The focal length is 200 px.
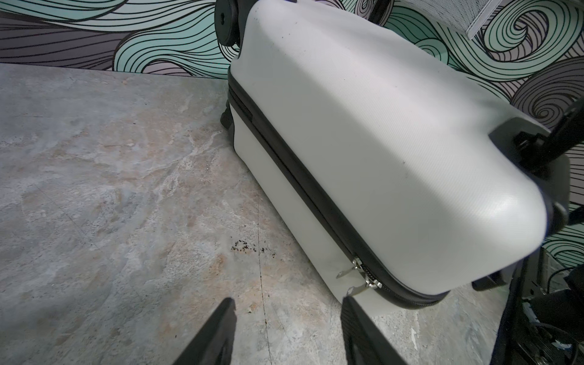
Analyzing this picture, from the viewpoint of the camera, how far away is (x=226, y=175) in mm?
313

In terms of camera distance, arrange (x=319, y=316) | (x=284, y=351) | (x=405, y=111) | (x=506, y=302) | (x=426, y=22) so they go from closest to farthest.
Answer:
(x=405, y=111)
(x=284, y=351)
(x=319, y=316)
(x=506, y=302)
(x=426, y=22)

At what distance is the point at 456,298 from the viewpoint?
0.31 m

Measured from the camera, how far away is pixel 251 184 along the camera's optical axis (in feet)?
1.04

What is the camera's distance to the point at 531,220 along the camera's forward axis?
0.10 meters

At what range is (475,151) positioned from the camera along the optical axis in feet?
0.37

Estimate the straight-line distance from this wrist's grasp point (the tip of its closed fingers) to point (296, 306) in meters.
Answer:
0.15

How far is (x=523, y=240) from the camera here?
0.336ft

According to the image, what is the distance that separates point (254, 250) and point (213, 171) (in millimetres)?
132

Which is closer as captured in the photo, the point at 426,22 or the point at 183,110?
the point at 183,110

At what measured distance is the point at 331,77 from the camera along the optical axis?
14.6 cm

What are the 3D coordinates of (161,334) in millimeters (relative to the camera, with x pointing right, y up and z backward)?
(-112, -123, -179)

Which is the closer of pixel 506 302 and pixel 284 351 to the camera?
pixel 284 351

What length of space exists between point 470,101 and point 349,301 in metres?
0.18

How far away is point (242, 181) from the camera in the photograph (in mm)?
316

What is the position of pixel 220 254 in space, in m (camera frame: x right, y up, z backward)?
(-0.079, -0.076, -0.238)

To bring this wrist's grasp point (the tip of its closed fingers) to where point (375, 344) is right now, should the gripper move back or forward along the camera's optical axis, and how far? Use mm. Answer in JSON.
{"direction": "back", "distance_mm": 32}

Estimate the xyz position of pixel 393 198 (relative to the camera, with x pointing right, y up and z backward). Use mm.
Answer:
(65, -8, -126)

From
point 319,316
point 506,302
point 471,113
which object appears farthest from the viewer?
point 506,302

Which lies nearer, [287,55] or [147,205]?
[287,55]

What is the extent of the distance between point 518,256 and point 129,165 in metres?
0.38

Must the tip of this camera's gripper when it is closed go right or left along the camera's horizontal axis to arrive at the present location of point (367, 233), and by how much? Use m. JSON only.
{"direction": "right", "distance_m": 0.057}

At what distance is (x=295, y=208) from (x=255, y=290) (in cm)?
9.6

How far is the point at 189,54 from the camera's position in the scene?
1.532 feet

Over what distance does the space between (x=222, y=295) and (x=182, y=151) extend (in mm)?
211

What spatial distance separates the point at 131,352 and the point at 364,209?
0.704ft

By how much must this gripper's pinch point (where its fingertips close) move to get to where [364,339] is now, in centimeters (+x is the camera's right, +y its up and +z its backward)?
(2.4, 0.4, 2.9)
